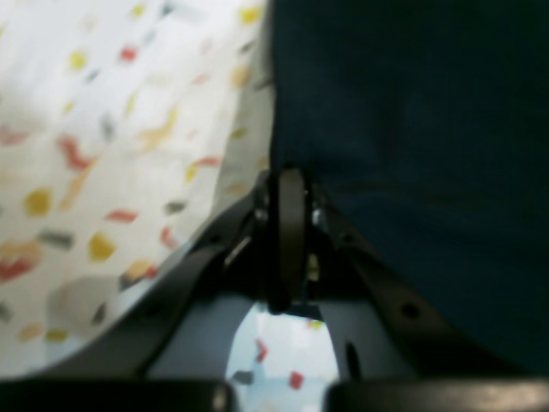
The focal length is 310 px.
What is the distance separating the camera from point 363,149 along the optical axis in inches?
6.01

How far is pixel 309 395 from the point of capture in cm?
15.3

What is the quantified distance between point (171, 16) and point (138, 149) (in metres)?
0.073

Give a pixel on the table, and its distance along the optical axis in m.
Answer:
(55,142), 0.157 m

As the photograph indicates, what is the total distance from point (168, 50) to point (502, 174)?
0.614ft

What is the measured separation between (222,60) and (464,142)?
134 millimetres

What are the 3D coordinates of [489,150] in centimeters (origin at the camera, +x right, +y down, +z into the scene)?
(11.3, -2.9, 15.9)

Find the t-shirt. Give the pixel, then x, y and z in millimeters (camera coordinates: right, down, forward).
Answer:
[456,142], at (94, -33, 158)

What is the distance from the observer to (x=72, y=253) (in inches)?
6.04

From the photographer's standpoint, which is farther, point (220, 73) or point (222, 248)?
point (220, 73)

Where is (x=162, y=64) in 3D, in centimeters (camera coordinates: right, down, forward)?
(-5.8, -7.3, 16.4)

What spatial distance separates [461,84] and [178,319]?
0.575 feet

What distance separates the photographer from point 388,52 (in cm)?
15.7

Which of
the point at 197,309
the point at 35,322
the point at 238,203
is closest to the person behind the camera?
the point at 197,309

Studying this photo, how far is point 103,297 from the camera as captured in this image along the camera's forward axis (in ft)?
0.501

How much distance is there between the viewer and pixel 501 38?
16.0 centimetres

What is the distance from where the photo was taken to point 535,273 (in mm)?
154

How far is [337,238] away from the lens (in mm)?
86

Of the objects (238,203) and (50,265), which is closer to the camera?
(238,203)
